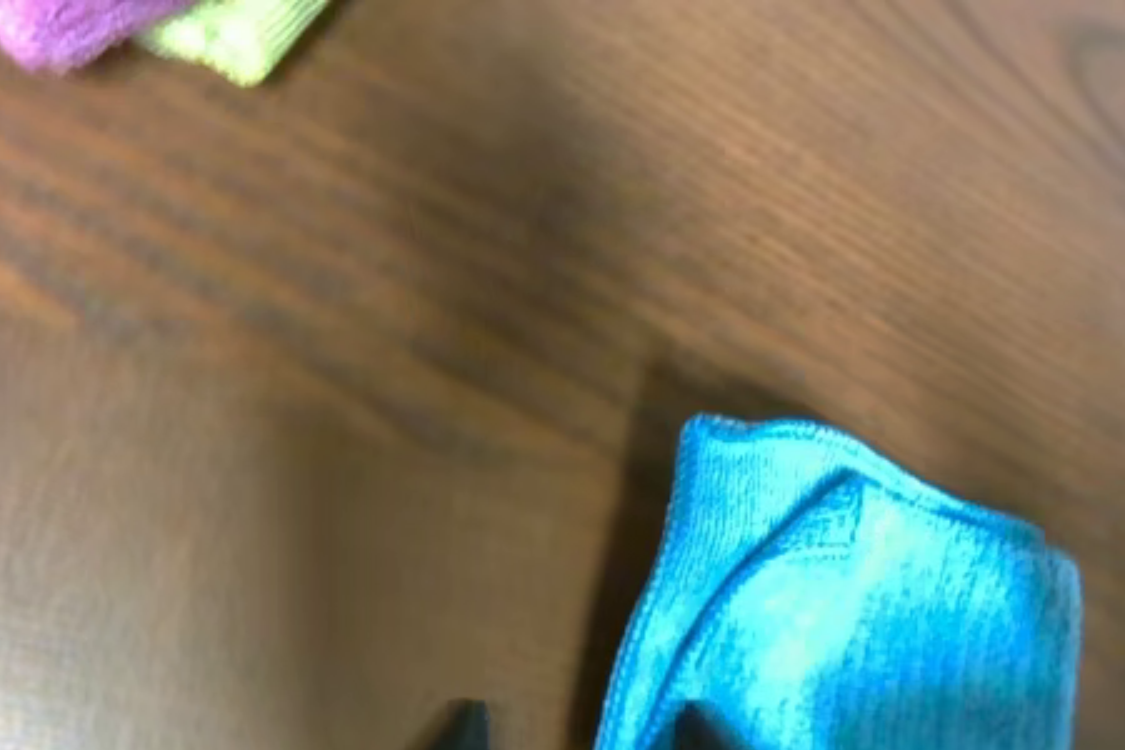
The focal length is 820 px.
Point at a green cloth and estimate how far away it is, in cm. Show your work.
Position in the image: (233, 36)
Opposite edges: (143, 43), (293, 43)
Size in pixels = 293 - 143 = 150 px
Actual size ≈ 3.2 cm
Distance from the camera = focal length · actual size / size in pixels = 820 · 3.2 / 150 = 17.5 cm
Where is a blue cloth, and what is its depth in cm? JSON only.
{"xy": [861, 608], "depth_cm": 22.7}
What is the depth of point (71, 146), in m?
0.178
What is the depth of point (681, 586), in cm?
19.2
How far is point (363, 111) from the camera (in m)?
0.207
